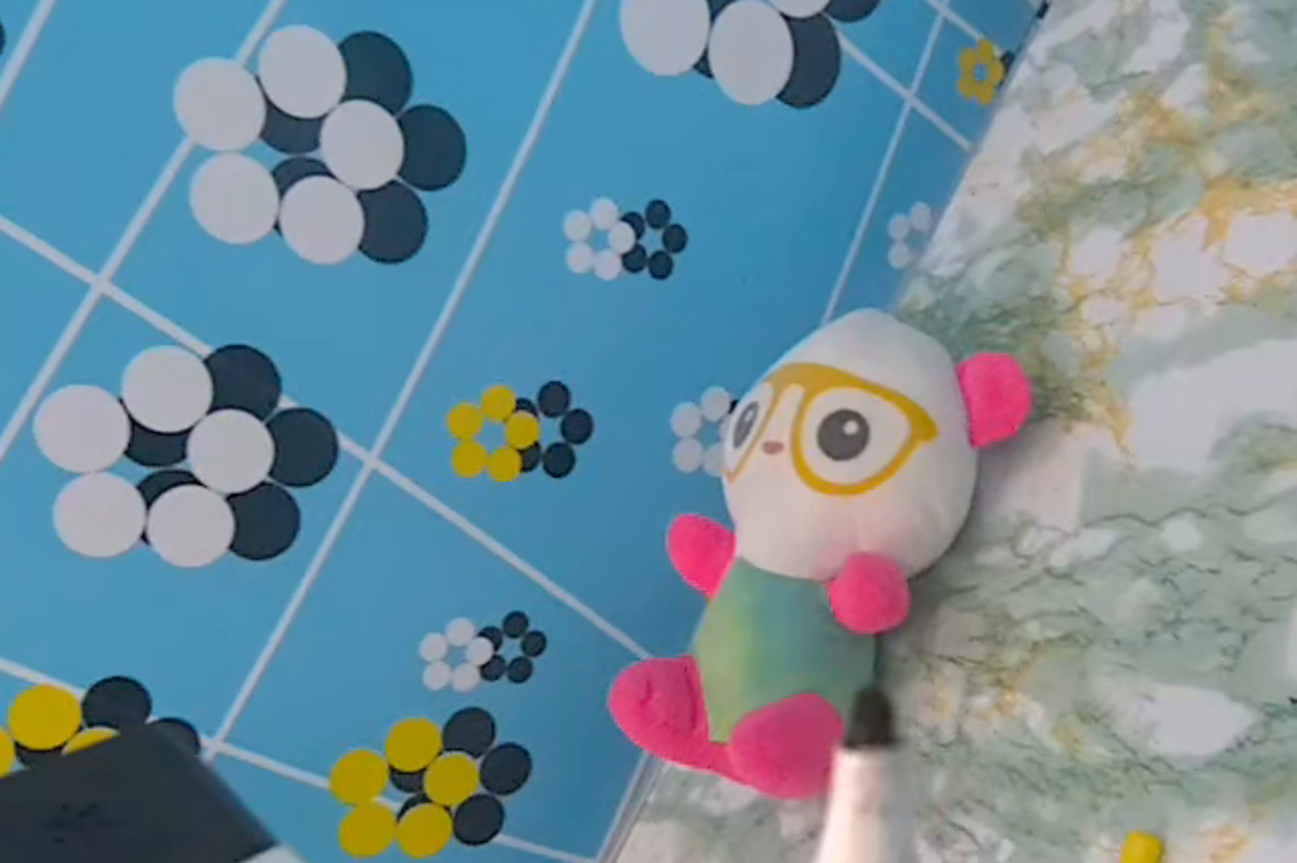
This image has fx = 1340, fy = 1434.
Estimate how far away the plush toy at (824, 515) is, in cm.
51.5
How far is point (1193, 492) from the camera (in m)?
0.474
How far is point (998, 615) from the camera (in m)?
0.522
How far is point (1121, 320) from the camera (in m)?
0.536
